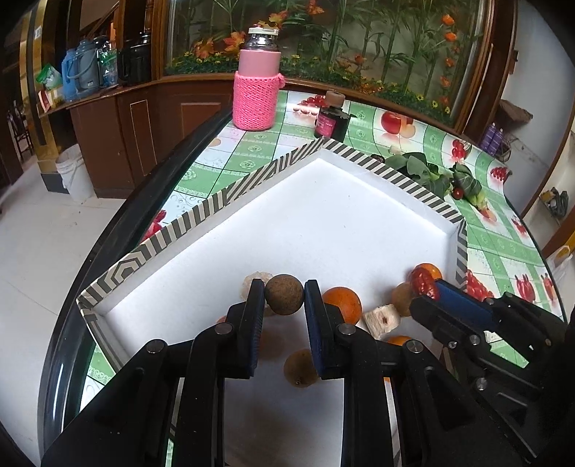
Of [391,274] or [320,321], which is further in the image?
[391,274]

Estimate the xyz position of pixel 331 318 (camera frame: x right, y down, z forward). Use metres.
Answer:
(0.019, 0.035, 0.088)

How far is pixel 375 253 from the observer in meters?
0.207

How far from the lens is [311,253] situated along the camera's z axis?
196mm

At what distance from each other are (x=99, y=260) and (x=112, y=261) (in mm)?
16

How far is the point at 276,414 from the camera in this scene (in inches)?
4.15

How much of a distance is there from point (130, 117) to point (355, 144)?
1.166m

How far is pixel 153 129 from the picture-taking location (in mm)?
1023

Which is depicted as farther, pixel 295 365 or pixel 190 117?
pixel 190 117

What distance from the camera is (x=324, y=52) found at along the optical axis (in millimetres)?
865

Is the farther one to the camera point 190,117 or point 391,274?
point 190,117

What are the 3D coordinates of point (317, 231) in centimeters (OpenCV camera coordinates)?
(2.9, -0.2, 21.5)

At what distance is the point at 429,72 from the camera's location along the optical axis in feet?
2.866

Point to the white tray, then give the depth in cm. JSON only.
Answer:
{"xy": [322, 221], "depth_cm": 22.5}

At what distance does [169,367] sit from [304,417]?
0.096 m

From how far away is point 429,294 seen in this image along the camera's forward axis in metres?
0.117

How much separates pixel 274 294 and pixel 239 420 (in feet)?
0.280

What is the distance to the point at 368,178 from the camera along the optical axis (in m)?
0.281

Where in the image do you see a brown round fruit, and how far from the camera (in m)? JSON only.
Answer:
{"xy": [284, 295], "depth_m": 0.114}
